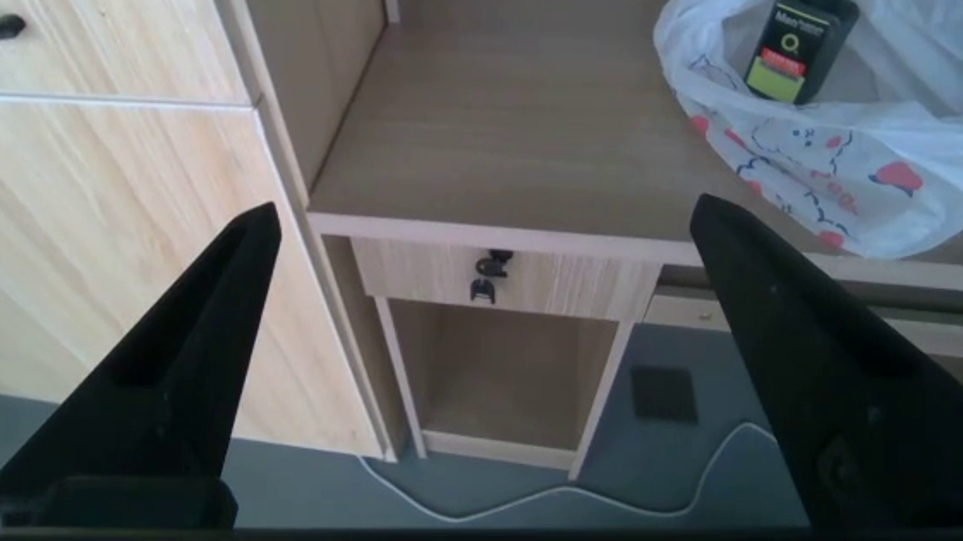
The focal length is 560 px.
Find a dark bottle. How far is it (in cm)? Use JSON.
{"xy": [814, 16], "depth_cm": 46.6}
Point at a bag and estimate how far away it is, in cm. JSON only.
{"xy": [860, 160], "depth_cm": 39.1}
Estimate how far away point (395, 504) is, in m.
0.90
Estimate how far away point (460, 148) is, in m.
0.51
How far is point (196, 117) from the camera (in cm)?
40.7
